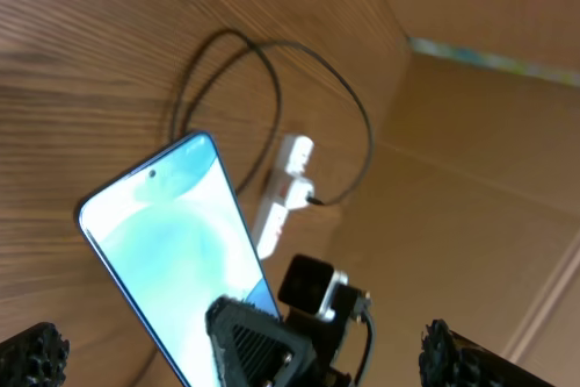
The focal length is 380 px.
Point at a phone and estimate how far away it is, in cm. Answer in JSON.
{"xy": [162, 227], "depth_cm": 17.6}
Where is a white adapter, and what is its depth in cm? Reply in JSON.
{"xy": [289, 190], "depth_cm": 54.5}
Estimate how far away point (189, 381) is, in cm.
20.8
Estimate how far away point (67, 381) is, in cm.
42.4
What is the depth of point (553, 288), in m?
0.711
